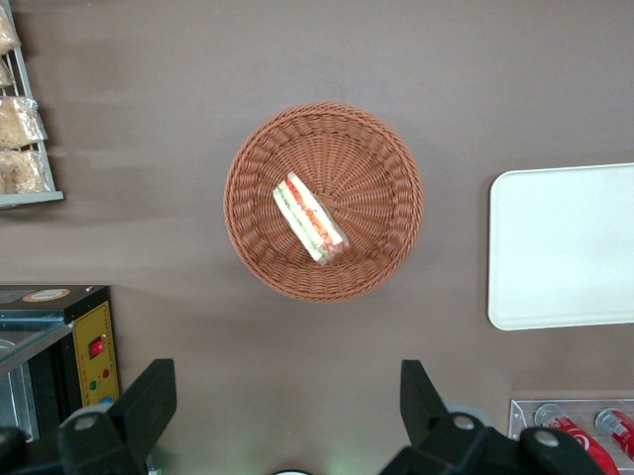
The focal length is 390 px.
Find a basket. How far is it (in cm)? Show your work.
Location: (347, 153)
Opposite edges: (224, 202), (423, 202)
Apparent size = 423 - 224 = 199 px
True size: about 29.2 cm
Distance = focal length * true size / apparent size = 390 * 29.2 / 199 = 57.2 cm
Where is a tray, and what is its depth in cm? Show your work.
Location: (562, 222)
Opposite edges: (561, 168), (561, 326)
Apparent size = 326 - 168 = 158 px
True size: about 26.3 cm
Distance = focal length * true size / apparent size = 390 * 26.3 / 158 = 64.9 cm
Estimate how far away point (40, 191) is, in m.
0.576
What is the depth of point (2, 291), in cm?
61.3
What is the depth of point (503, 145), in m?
0.595
